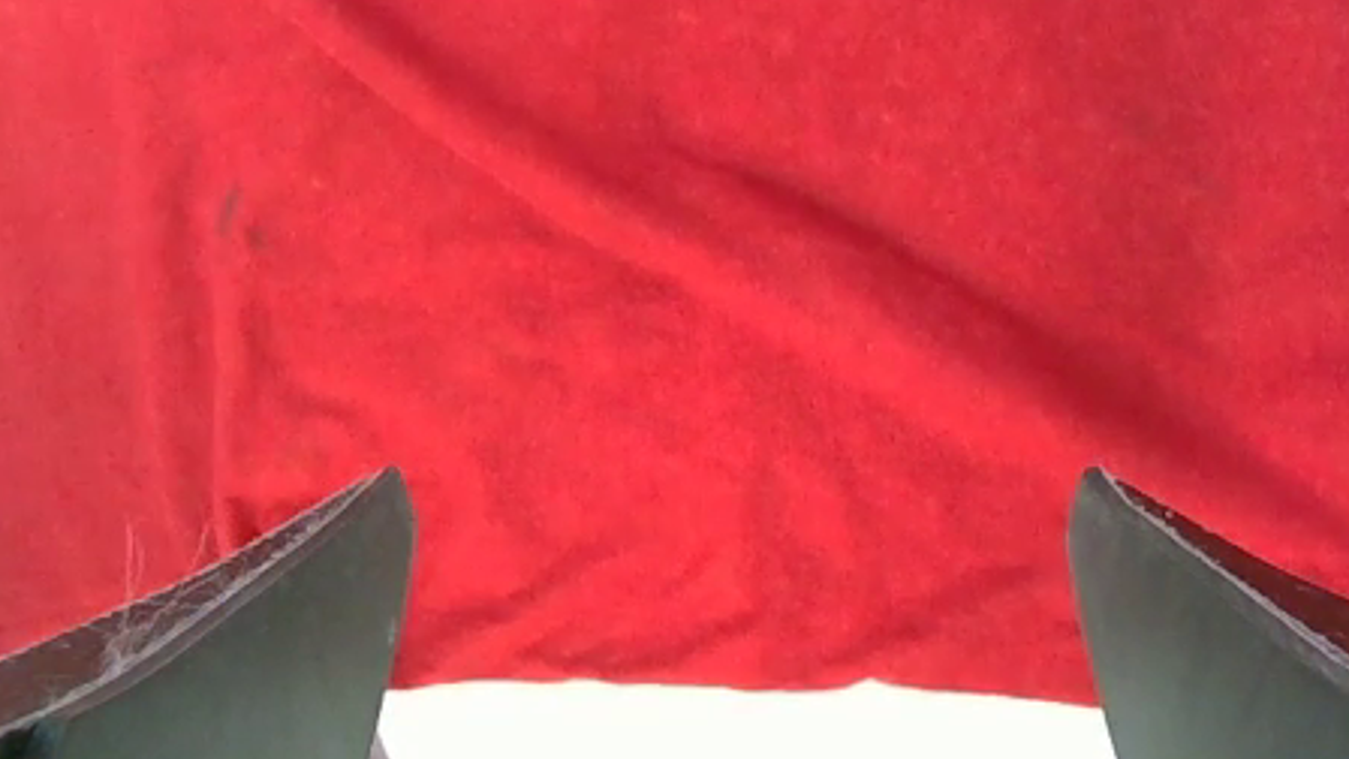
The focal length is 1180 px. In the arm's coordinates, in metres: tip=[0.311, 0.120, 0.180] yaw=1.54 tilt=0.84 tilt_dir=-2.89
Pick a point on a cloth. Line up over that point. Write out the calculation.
Cloth: pixel (745, 97)
Going straight down, the gripper lands at: (931, 382)
Gap right in the image ≈ -0.049 m
Gap up in the image ≈ 0.076 m
Image right, in the arm's axes = (cos(yaw), sin(yaw)) = (cos(1.54), sin(1.54)) = (0.031, 1.000)
Image up, in the arm's axes = (-sin(yaw), cos(yaw)) = (-1.000, 0.031)
Move = gap right × image right + gap up × image up = -0.049 × (0.031, 1.000) + 0.076 × (-1.000, 0.031) = (-0.078, -0.047) m
Goal = tip + move = (0.311, 0.120) + (-0.078, -0.047) = (0.233, 0.073) m
Length of the move = √((-0.078)² + (-0.047)²) = 0.091 m
Lined up before moving (within 0.02 m)? 0.091 ≥ 0.02, so no
